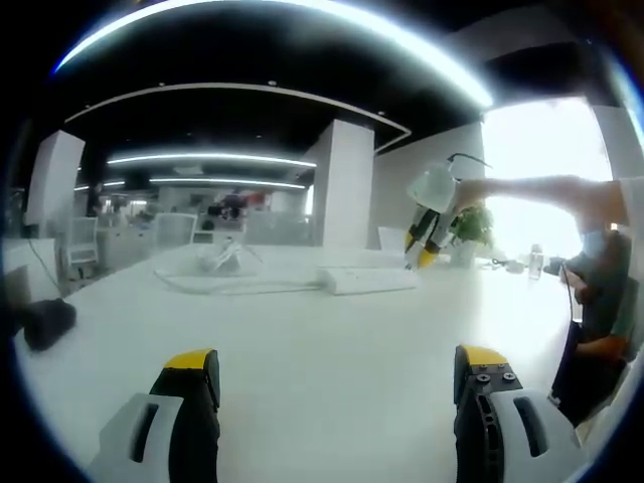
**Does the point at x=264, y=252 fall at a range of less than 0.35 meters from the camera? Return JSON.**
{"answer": false}

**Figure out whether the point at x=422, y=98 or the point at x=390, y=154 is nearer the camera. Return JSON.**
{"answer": "point at x=422, y=98"}

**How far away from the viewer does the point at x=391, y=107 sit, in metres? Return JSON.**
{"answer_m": 2.16}

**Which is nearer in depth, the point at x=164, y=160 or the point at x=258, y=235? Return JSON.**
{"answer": "point at x=258, y=235"}

